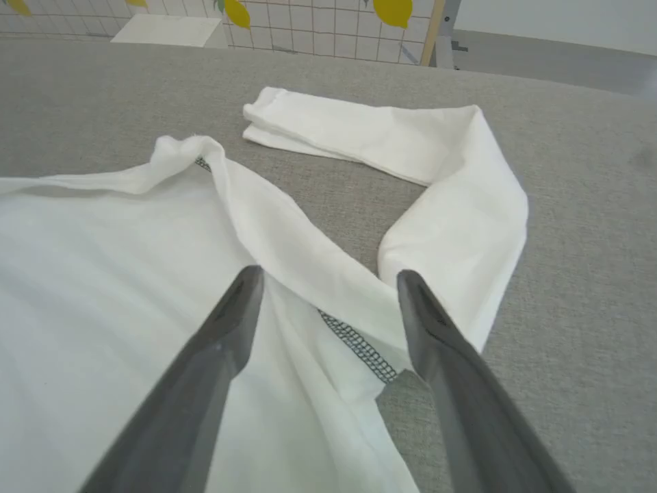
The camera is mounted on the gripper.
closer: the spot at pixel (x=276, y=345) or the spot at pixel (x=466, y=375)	The spot at pixel (x=466, y=375).
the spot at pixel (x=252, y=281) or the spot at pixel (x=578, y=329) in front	The spot at pixel (x=252, y=281).
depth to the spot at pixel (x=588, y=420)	15.4 centimetres.
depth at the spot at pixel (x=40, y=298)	16.4 centimetres.
